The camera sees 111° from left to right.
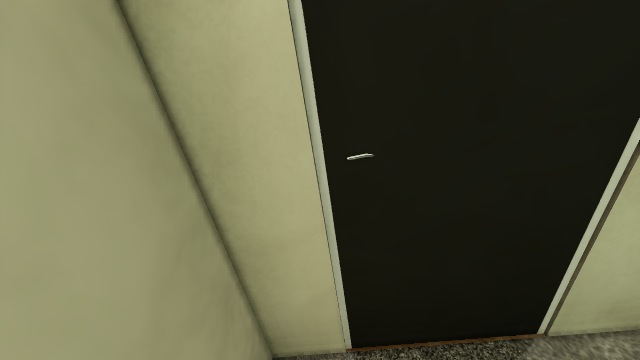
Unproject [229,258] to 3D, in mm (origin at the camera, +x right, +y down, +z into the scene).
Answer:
(-340, 295, 844)

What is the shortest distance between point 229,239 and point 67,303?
46.4cm

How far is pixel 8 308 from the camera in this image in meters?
0.28

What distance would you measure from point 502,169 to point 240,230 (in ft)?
2.87

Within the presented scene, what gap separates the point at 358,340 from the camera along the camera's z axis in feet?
3.62

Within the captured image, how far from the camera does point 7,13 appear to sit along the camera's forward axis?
0.32 meters

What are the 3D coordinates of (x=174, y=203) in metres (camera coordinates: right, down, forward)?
(-0.387, 0.063, 0.597)

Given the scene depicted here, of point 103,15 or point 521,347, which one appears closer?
point 103,15

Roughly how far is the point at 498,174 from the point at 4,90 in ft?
3.52

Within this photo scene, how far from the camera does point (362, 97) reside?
1.981 ft

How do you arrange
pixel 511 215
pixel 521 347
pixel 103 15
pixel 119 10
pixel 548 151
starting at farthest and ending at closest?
pixel 521 347 → pixel 511 215 → pixel 548 151 → pixel 119 10 → pixel 103 15

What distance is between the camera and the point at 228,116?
0.61m

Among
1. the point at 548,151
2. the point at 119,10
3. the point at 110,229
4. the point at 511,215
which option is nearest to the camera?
the point at 110,229

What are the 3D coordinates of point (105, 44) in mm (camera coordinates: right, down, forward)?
(-440, -278, 460)

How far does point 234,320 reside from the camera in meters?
0.82

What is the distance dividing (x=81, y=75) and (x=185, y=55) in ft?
0.69

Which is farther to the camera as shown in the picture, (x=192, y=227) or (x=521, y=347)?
(x=521, y=347)

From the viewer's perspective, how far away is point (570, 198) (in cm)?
74.2

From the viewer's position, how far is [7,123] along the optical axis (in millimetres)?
305

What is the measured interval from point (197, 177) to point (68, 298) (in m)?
0.40

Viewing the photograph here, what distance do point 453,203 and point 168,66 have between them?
920mm

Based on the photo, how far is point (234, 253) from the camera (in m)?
0.83

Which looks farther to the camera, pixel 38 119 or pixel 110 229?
pixel 110 229
